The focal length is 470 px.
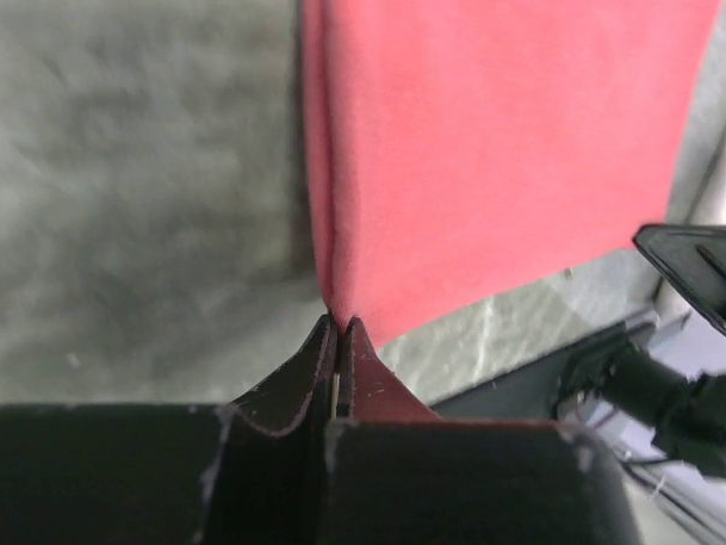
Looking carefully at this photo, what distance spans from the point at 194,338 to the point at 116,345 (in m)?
0.024

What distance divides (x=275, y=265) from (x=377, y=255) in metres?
0.040

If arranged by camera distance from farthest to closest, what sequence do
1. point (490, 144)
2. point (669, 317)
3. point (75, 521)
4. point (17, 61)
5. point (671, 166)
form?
point (669, 317) > point (671, 166) > point (490, 144) > point (17, 61) > point (75, 521)

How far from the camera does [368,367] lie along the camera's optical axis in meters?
0.101

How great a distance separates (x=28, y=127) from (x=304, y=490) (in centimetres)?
9.9

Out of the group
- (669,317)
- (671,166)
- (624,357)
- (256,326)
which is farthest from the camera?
(669,317)

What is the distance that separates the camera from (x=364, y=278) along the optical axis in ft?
0.585

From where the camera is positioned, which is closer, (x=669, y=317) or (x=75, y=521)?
(x=75, y=521)

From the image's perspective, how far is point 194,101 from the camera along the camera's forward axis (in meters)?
0.121

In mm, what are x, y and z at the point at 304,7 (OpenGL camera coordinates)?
(-16, 73, -127)

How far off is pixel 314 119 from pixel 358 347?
72 millimetres

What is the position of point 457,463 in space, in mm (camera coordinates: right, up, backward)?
(6, -13, -32)

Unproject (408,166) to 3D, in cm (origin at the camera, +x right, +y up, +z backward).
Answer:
(1.7, 3.9, -17.4)

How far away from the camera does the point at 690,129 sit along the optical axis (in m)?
0.356

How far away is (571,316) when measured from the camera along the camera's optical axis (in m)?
0.367

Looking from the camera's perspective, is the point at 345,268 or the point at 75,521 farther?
the point at 345,268

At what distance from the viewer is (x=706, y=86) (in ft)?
1.110

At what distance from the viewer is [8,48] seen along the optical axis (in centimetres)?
9.4

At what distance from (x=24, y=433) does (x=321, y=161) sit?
0.415ft

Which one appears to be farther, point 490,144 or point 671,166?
point 671,166

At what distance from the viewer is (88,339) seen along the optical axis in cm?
13.0

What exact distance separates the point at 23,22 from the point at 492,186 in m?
0.175

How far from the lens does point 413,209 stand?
0.184m
